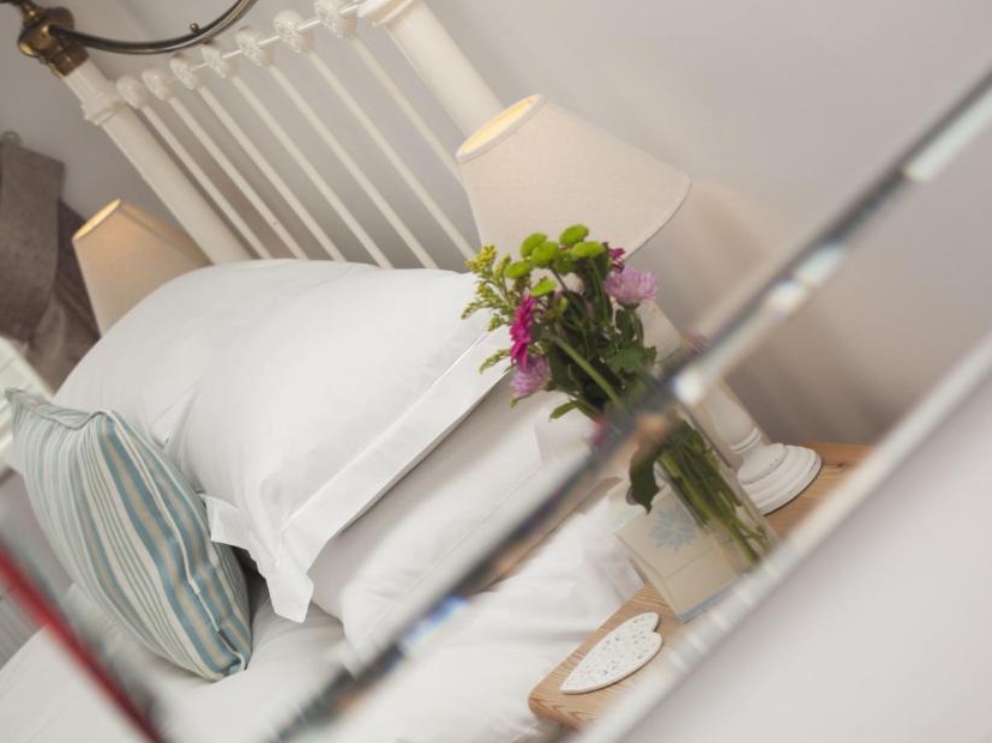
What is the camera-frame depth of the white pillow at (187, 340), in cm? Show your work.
Opposite edges: (56, 400), (365, 267)
Physical size across the view: about 38.5 cm
Size in the image = sqrt((365 - 56)^2 + (400 - 267)^2) = 336 px
Focal length: about 1160 px
Distance from the camera = focal length * physical size / size in the image = 1160 * 38.5 / 336 = 132.9 cm
